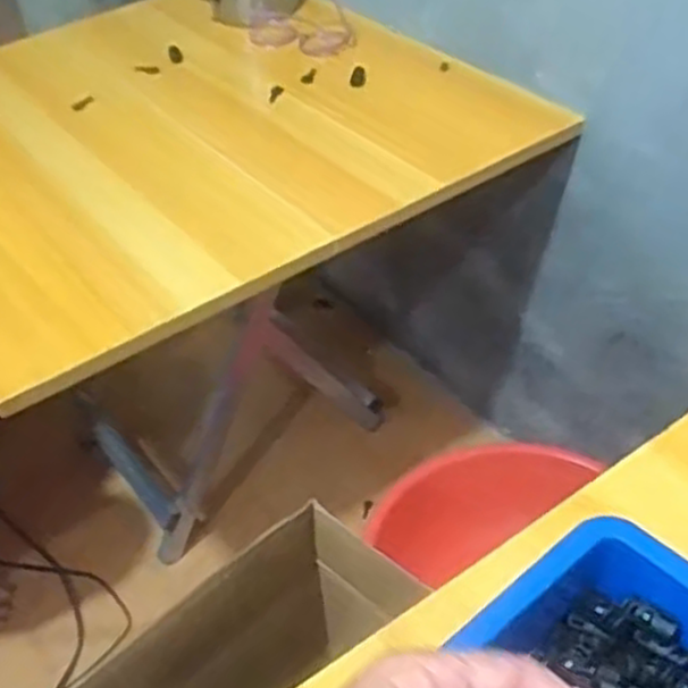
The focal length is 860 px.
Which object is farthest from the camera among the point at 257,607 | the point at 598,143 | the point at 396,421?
the point at 396,421

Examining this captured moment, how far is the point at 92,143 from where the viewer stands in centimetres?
89.9

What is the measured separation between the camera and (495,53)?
949 millimetres

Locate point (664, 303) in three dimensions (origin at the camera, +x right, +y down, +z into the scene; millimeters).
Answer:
(323, -39, 880)

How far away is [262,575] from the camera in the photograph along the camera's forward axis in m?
0.737

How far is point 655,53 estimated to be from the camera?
0.761 meters

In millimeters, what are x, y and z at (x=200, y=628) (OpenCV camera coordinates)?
(-123, 243, 711)

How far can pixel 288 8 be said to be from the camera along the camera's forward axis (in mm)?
1090

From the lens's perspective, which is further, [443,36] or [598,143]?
[443,36]

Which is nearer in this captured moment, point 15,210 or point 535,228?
point 15,210

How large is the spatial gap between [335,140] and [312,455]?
0.478 metres

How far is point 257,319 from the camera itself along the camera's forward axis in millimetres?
975

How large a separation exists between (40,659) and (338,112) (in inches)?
28.61

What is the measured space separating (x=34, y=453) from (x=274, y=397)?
0.355 metres

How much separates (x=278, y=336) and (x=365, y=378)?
28.0 cm

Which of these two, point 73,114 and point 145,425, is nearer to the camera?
point 73,114

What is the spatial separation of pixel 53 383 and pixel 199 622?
24.2 cm

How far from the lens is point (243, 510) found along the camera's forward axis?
116.1 centimetres

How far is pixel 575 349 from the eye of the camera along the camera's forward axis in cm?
102.3

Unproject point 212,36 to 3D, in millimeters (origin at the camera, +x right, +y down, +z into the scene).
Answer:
(-154, -357, 1039)

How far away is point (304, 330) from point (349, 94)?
0.632 m

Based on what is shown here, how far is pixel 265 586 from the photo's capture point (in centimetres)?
74.1

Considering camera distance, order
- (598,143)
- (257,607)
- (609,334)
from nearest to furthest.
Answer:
(257,607)
(598,143)
(609,334)
